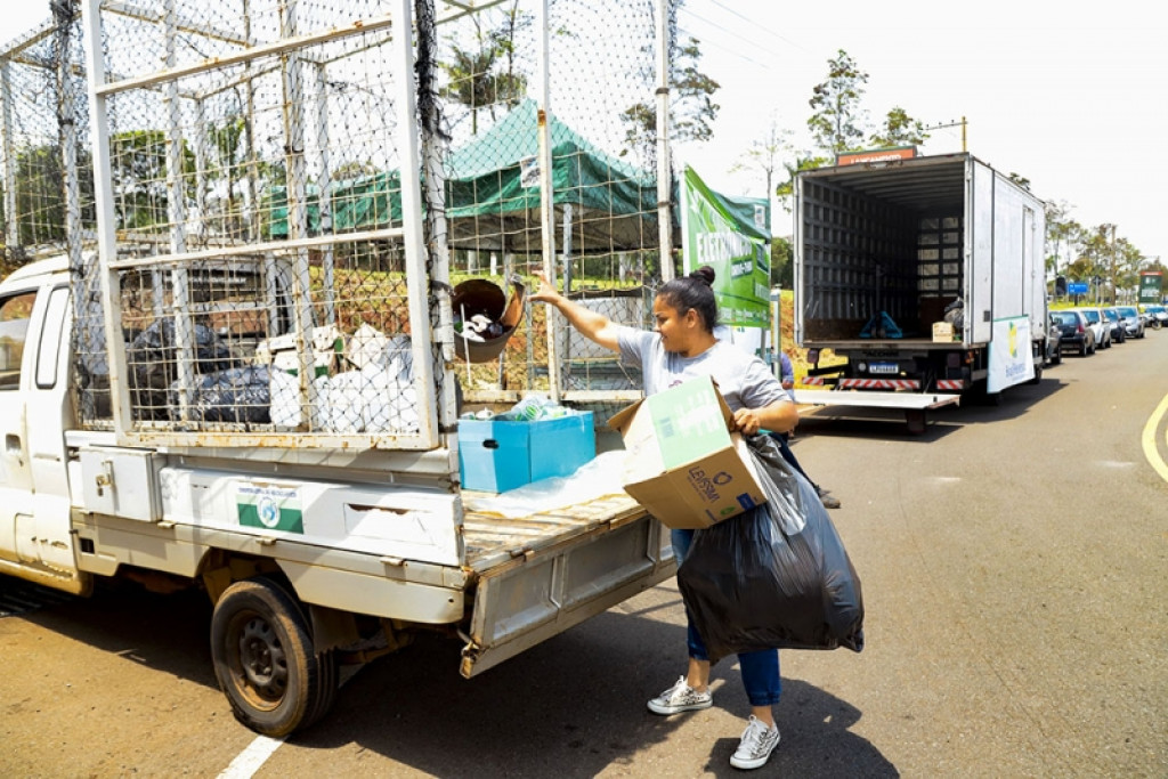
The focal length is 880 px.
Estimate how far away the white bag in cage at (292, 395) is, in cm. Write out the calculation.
Endpoints: (294, 375), (294, 430)
Physical size ~ 23.5 cm
Size in pixels = 430 - 375 = 55 px
Depth = focal length * physical size / size in pixels = 880 * 23.5 / 55 = 376.0 cm
